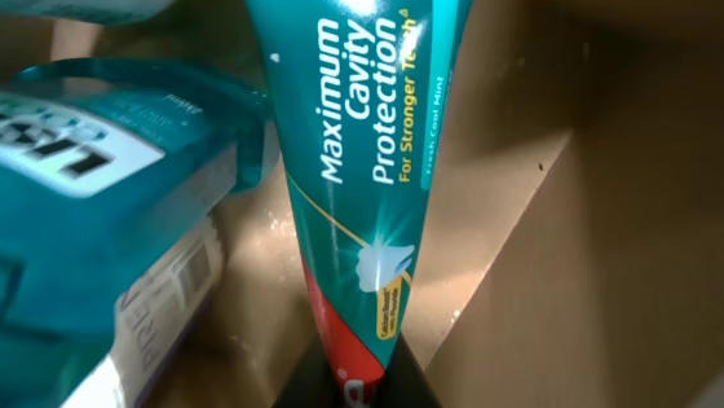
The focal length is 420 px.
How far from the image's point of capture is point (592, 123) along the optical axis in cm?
13.8

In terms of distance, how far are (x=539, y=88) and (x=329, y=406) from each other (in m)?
0.12

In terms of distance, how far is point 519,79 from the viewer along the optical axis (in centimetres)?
14.0

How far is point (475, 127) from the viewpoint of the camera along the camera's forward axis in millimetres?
147

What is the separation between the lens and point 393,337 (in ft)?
0.22

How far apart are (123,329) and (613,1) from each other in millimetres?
163

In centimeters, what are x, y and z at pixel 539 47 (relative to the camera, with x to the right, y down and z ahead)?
(5.8, -5.1, 13.5)

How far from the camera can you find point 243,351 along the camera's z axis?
193 millimetres

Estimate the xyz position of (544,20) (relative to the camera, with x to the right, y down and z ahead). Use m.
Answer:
(0.059, -0.059, 0.132)

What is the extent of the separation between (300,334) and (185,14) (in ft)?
0.44

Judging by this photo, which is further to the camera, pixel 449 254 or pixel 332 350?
pixel 449 254

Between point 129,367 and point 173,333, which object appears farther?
point 173,333

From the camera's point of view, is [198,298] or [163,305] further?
[198,298]

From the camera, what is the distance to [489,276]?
16.6 cm

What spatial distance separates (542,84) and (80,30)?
15.9 centimetres

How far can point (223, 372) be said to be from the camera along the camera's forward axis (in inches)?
7.60

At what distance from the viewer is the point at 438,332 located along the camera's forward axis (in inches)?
7.14
